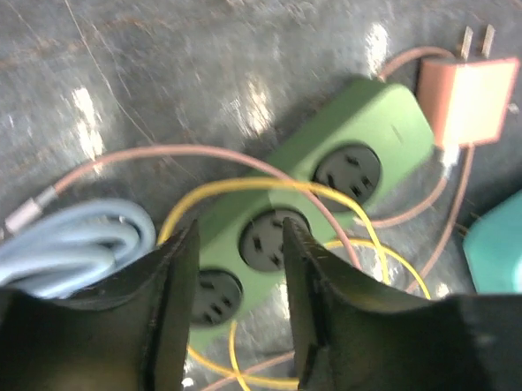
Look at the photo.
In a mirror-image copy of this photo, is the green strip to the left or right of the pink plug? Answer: right
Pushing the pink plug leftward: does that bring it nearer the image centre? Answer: yes
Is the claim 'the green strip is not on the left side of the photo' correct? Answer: yes
